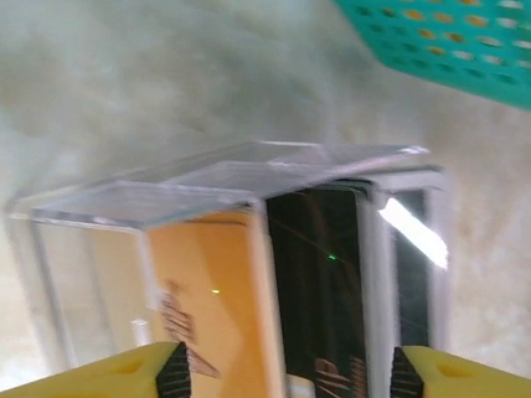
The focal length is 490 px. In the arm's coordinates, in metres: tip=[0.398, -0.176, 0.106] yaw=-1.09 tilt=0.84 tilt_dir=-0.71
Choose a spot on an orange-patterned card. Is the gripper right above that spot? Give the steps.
Orange-patterned card: at (218, 306)
Going straight down, the gripper lands at: (99, 268)
Gap right in the picture: about 0.019 m
Gap up in the picture: about -0.007 m
Picture right, in the arm's axes = (cos(yaw), sin(yaw)) = (cos(-1.09), sin(-1.09)) = (0.462, -0.887)
Picture up, in the arm's axes = (-sin(yaw), cos(yaw)) = (0.887, 0.462)
Move = gap right * picture right + gap up * picture up = 0.019 * (0.462, -0.887) + (-0.007) * (0.887, 0.462) = (0.003, -0.020) m
Goal = tip + move = (0.398, -0.176) + (0.003, -0.020) = (0.401, -0.196) m
Length of the move = sqrt(0.003^2 + (-0.020)^2) = 0.02022 m
Lined up (within 0.02 m)? 0.02022 >= 0.02, so no
